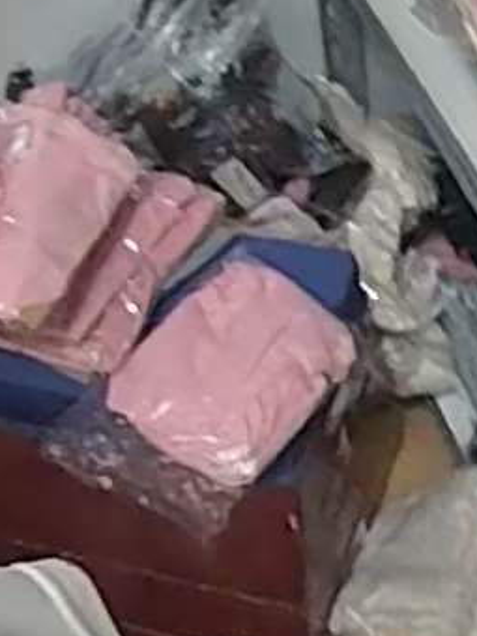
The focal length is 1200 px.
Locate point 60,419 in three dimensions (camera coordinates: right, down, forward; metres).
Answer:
(-0.190, 0.108, 1.335)

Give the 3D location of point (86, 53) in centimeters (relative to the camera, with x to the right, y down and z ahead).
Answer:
(-20.4, -35.6, 161.7)

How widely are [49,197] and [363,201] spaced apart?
21.91 inches

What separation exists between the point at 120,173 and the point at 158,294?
148 mm

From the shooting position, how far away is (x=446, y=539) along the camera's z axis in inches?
65.13

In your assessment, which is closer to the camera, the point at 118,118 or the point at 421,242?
the point at 118,118

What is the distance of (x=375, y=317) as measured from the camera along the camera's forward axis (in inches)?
65.90

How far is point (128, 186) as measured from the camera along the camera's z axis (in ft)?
4.61

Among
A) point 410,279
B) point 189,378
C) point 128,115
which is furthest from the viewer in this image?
point 410,279

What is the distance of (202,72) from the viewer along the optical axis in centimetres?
152.4

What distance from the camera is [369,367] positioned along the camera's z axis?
177.4cm

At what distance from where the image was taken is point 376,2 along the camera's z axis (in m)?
1.74

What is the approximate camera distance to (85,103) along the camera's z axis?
4.725ft

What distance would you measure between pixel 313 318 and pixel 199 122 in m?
0.33

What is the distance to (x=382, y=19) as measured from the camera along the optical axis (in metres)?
1.76

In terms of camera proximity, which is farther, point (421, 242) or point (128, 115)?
point (421, 242)

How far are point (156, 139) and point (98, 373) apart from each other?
34.8 centimetres

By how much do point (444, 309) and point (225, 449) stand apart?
2.030 ft

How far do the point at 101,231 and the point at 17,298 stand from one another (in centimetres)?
16.4

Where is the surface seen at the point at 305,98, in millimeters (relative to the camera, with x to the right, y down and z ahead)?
(91, -301, 1631)

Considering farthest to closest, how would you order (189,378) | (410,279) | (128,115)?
(410,279) > (128,115) > (189,378)

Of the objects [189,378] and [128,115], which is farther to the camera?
[128,115]

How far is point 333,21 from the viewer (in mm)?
1810
